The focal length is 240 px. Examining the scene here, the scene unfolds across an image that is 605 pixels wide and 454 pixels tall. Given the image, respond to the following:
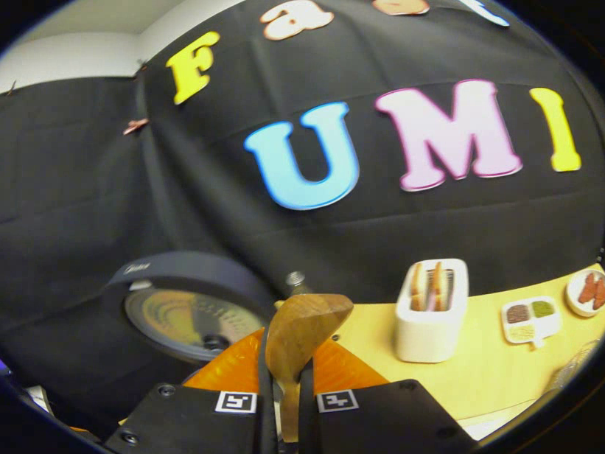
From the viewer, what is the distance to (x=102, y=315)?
27.66 inches

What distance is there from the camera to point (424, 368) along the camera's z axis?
1.100 ft

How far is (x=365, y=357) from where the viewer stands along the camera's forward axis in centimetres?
43.4

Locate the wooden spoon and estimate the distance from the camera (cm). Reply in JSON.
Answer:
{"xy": [301, 340], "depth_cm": 8.9}

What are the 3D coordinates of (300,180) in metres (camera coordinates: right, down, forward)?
(-0.005, -0.149, 0.661)

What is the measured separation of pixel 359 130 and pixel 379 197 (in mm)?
207

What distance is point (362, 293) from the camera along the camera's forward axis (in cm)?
70.3

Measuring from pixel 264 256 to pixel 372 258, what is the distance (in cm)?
35.7

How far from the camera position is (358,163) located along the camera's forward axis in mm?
586

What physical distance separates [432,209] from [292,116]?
0.483 meters

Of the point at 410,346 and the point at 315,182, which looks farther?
the point at 315,182

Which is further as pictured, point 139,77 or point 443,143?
point 139,77

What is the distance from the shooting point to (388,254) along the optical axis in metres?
0.633

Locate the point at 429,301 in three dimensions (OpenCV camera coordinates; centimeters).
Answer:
(22.2, 14.4, 34.7)

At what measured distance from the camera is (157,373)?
81.0 cm

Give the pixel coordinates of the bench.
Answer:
[495,373]

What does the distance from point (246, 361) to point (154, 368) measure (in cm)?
126.7

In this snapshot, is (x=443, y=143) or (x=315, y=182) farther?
(x=315, y=182)

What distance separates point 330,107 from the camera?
0.555 metres
